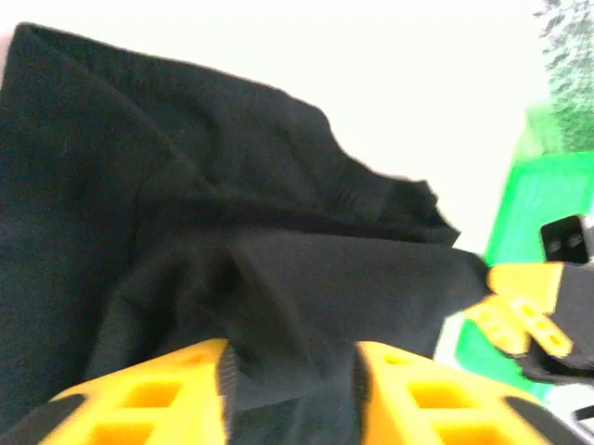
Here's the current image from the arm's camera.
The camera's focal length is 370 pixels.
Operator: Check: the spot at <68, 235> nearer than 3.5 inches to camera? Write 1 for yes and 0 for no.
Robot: 0
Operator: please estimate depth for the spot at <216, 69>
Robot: 14.8 centimetres
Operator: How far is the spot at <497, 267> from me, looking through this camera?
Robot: 24.6 centimetres
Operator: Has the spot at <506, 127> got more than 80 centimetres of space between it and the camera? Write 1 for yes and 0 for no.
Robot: 0
